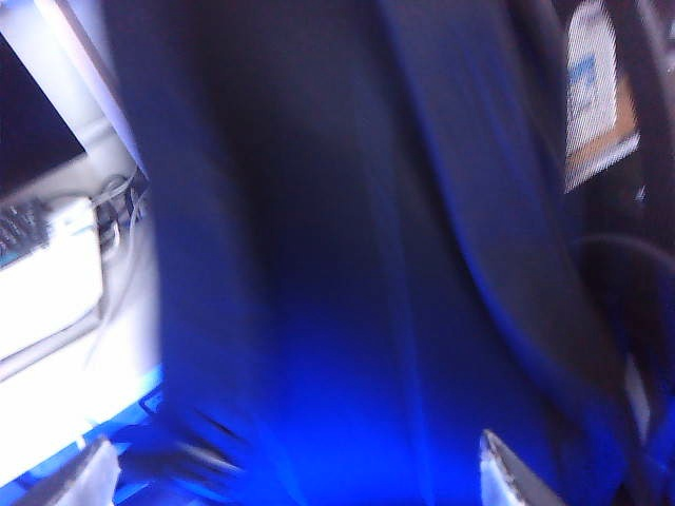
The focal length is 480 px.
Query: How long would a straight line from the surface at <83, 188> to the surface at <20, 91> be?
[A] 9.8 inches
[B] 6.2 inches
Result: [A]
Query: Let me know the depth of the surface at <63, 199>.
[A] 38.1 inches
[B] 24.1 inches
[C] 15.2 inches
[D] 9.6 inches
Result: [A]
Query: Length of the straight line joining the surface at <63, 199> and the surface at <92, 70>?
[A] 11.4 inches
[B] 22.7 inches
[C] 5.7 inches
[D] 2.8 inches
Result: [B]
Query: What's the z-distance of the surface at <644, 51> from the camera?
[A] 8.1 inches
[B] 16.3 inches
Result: [B]
